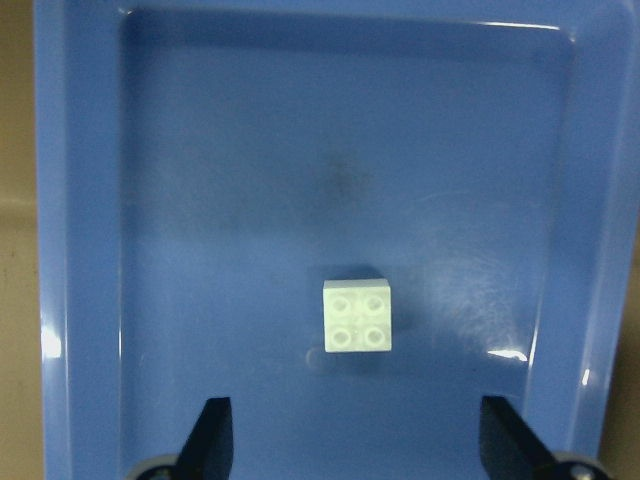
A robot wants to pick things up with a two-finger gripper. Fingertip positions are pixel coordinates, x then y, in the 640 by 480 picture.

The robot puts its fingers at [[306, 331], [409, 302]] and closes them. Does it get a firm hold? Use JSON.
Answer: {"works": true}

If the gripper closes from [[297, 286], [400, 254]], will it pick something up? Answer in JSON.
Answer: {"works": false, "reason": "slips"}

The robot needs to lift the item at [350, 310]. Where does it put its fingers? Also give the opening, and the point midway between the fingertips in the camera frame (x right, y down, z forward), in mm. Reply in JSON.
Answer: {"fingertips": [[306, 310], [407, 308]], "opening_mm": 54, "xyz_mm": [18, 37, 251]}

